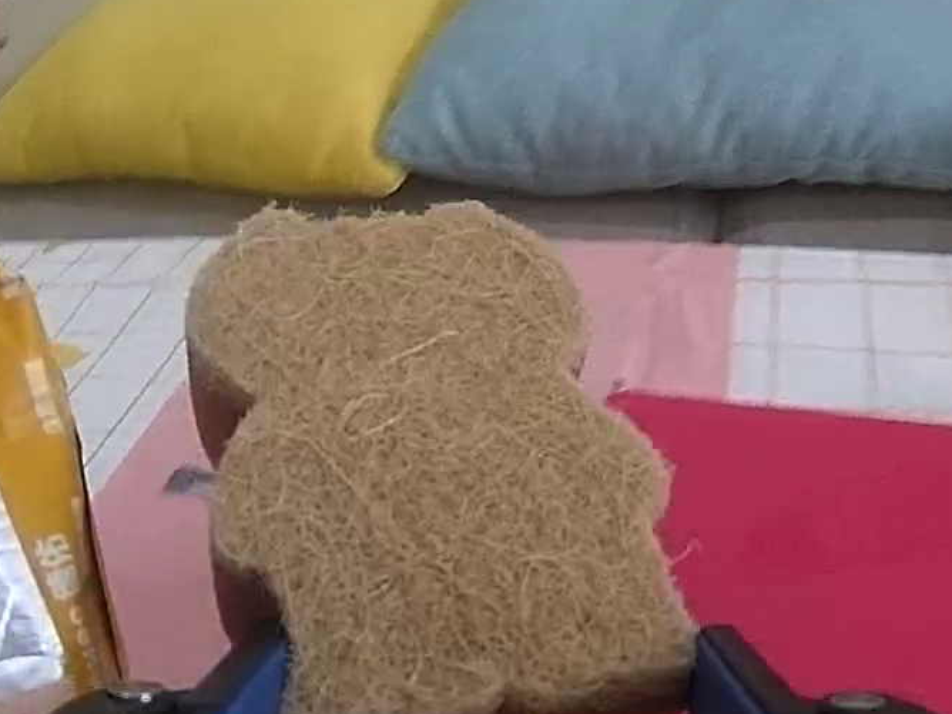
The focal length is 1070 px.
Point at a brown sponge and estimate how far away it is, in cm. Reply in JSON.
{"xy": [441, 518], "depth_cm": 14.4}
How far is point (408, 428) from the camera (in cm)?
15.5
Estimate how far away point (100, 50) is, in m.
0.801
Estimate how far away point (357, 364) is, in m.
0.163
